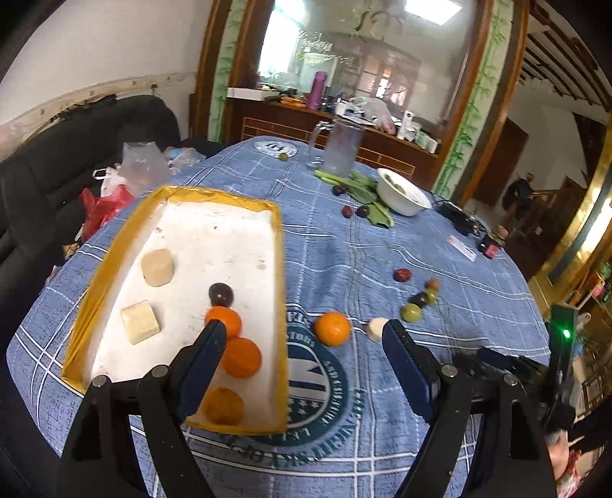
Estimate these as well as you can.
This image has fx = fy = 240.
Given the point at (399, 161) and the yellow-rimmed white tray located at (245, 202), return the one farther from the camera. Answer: point at (399, 161)
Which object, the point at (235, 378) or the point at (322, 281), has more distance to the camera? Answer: point at (322, 281)
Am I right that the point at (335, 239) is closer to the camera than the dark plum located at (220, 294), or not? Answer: no
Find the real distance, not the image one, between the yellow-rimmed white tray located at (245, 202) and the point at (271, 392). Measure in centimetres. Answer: 26.0
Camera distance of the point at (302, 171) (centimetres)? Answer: 54.9
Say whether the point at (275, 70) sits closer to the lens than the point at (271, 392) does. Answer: no
